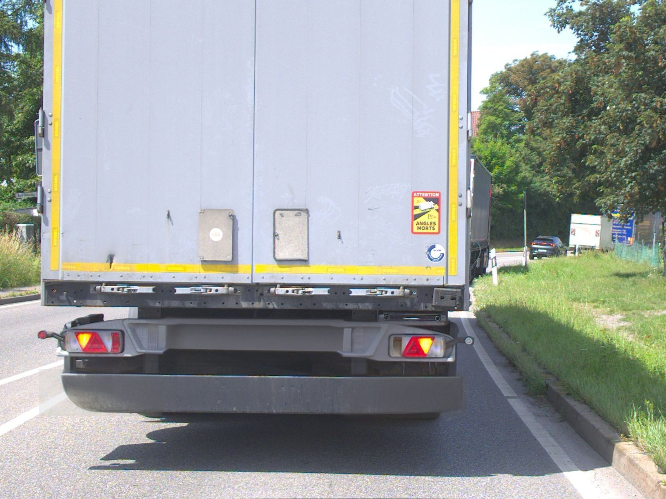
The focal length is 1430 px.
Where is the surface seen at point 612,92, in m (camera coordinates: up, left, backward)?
(4.14, -7.43, -37.84)

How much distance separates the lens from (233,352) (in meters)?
8.52

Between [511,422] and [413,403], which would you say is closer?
[413,403]

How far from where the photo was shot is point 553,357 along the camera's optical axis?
1429 cm

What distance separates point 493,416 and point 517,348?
447cm

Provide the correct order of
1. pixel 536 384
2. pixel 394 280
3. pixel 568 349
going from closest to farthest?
pixel 394 280 → pixel 536 384 → pixel 568 349

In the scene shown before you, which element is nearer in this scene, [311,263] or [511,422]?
[311,263]

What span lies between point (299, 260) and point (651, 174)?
28326 millimetres

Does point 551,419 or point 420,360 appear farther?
point 551,419

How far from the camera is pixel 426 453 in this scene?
9153mm

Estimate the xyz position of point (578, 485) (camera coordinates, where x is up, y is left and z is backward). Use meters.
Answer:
(-1.40, -1.46, -8.50)

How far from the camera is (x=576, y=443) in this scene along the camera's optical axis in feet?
33.5

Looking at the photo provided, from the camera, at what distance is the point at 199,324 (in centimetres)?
1024

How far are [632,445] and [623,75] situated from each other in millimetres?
34764

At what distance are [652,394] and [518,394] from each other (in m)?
2.42

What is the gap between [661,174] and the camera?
114 ft

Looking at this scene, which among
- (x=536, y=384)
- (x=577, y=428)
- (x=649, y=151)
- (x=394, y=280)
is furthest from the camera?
(x=649, y=151)

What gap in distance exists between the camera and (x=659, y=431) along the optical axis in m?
8.75

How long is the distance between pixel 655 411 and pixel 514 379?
14.6 feet

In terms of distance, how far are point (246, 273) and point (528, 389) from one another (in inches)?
232

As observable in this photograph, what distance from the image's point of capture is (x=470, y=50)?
27.3 ft

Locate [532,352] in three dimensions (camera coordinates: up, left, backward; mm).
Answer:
(-1084, -2117, -15106)

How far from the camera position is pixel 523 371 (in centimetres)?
1532
